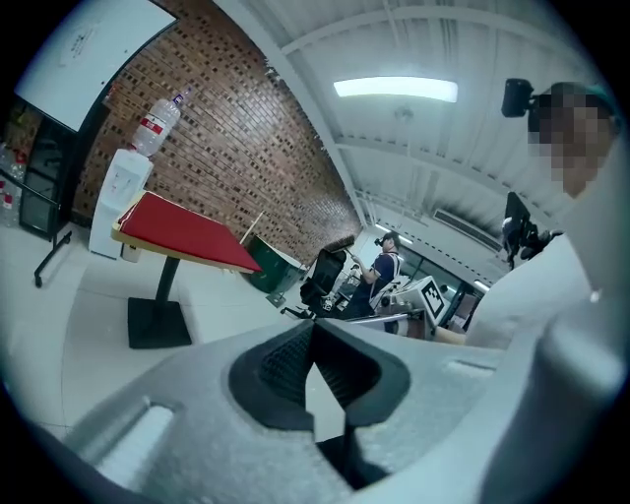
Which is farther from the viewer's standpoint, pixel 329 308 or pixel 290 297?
pixel 290 297

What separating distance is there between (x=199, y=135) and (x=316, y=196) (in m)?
2.077

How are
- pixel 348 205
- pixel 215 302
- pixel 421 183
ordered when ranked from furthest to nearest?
pixel 348 205, pixel 421 183, pixel 215 302

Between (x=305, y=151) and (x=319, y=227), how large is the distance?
166.9 centimetres

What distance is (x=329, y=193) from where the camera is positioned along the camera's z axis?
2.976m

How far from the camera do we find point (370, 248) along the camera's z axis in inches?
201.04

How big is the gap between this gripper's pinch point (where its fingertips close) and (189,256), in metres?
0.568

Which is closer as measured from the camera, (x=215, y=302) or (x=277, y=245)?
(x=215, y=302)

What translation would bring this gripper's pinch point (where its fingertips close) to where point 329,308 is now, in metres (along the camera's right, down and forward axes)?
(0.158, 0.638, 1.538)

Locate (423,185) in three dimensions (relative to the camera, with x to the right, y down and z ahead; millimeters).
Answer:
(2021, -1182, 2282)

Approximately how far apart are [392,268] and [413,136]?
185.7 cm

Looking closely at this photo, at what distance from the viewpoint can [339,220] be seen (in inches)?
150.40

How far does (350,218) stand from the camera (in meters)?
4.269

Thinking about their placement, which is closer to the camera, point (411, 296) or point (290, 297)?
point (411, 296)

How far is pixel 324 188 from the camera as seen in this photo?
2.786 meters

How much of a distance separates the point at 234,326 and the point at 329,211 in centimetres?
283.8

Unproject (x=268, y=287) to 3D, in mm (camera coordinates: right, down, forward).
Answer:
(-688, 574, 2100)

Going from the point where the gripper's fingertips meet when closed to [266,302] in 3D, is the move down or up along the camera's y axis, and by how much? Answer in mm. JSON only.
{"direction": "down", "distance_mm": 673}

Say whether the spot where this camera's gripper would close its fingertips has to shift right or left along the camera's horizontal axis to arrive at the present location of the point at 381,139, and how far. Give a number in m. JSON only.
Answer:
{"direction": "right", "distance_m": 1.060}

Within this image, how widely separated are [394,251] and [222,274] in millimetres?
2103

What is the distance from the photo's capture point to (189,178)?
1.171 meters

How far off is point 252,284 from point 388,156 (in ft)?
9.460

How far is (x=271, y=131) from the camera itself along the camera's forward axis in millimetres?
1523

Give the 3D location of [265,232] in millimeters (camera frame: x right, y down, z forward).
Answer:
(-789, -259, 2291)

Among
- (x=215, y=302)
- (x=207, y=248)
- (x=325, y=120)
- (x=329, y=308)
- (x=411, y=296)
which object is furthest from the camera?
(x=325, y=120)

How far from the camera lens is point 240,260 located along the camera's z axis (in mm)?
676

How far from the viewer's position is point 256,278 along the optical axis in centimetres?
206.9
